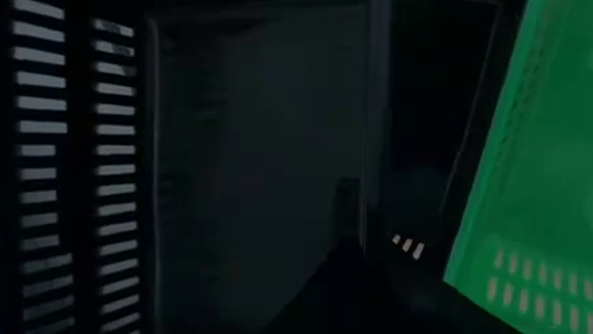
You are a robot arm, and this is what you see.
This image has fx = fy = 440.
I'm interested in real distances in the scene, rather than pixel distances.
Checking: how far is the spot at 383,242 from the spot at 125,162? 128 millimetres
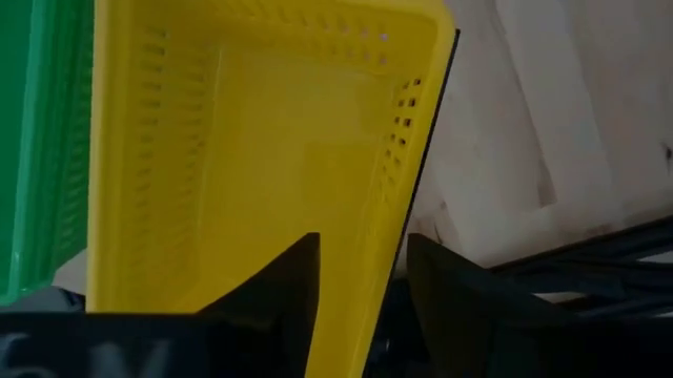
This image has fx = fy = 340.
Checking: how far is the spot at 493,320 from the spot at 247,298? 45 millimetres
